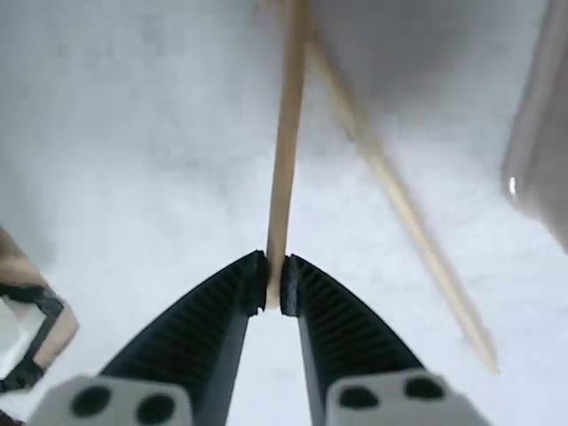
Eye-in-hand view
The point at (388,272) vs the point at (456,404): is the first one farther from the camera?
Yes
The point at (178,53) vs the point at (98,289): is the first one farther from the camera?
No
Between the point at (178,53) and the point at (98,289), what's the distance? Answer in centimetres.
13.1cm
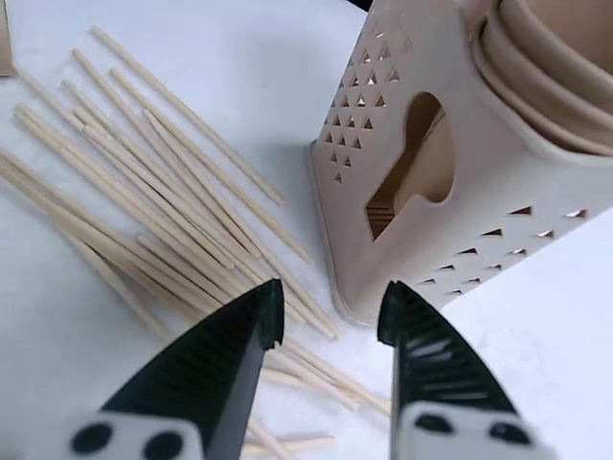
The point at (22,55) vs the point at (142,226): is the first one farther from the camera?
Yes
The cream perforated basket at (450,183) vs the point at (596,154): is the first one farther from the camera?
Yes
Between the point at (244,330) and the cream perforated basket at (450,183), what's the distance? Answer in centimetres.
9.5cm
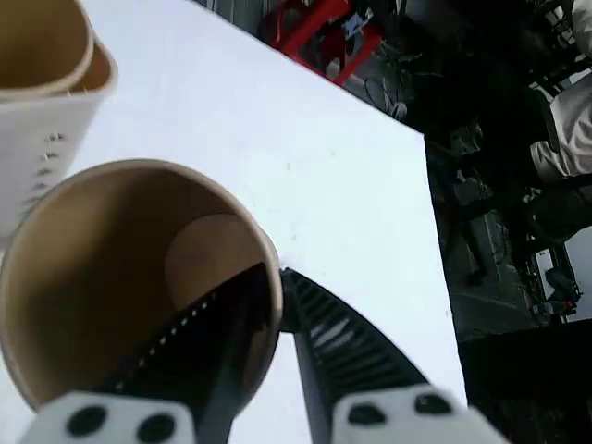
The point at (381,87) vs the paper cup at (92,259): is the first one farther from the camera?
Yes
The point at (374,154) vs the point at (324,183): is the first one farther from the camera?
Yes
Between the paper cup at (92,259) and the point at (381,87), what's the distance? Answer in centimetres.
181.6cm
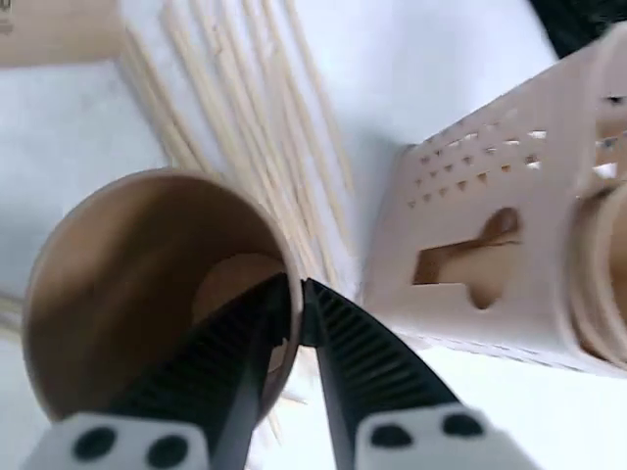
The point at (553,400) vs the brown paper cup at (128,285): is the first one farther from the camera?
Yes
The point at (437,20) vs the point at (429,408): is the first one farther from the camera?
Yes
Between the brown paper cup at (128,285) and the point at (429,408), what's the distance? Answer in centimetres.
12.7cm
